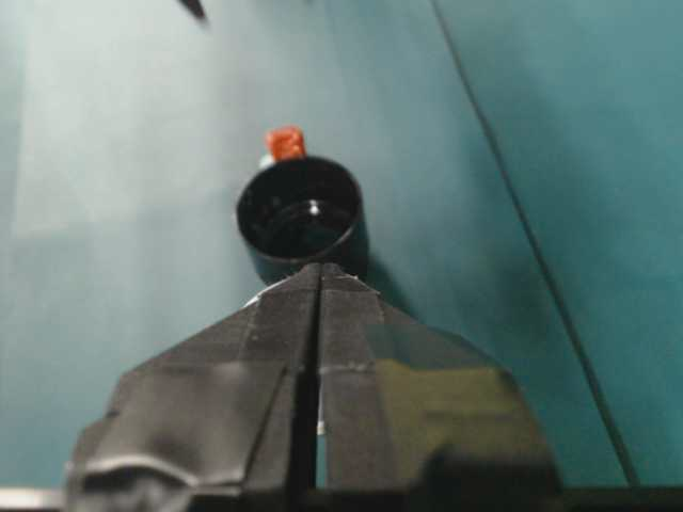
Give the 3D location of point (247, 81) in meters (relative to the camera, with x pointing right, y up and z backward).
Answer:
(-0.084, 0.161, -0.521)

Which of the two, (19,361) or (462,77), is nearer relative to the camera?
(19,361)

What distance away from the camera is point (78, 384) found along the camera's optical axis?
1.335 feet

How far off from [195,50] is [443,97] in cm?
21.1

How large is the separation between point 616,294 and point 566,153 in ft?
0.367

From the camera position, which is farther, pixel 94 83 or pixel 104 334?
pixel 94 83

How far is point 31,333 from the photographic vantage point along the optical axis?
428 mm

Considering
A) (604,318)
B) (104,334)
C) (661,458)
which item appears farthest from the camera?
(104,334)

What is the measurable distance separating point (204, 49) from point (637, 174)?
35.0 cm

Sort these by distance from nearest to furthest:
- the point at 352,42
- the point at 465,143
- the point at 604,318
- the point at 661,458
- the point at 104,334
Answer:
the point at 661,458
the point at 604,318
the point at 104,334
the point at 465,143
the point at 352,42

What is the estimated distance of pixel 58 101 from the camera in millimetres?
534

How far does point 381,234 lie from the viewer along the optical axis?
0.434m

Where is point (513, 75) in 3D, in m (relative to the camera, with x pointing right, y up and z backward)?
(0.118, 0.158, -0.493)

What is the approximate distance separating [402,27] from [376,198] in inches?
6.80

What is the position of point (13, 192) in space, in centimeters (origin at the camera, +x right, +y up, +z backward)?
(-25.3, 7.1, -49.1)

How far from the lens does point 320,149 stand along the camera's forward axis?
47.7 cm

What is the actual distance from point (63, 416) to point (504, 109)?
1.173ft

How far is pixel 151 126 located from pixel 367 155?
0.564ft

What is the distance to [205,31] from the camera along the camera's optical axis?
21.95 inches

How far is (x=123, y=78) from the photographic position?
0.540m

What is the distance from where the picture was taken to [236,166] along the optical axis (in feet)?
1.569

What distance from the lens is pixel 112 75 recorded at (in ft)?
1.781

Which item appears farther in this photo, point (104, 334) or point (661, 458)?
point (104, 334)
